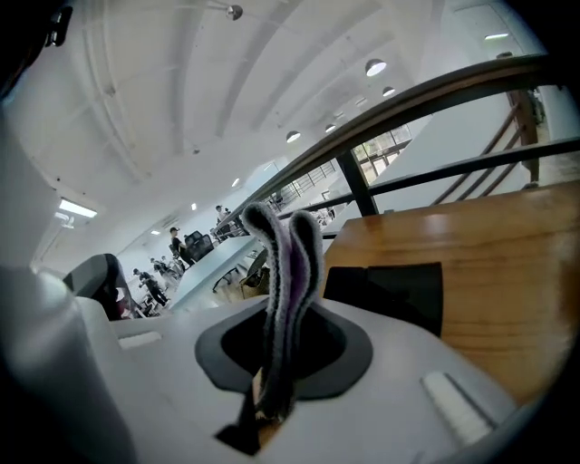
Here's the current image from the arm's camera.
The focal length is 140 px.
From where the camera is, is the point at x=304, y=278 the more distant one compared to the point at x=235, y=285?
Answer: nope
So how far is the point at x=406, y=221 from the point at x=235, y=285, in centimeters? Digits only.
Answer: 274
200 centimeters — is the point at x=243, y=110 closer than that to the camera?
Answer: nope
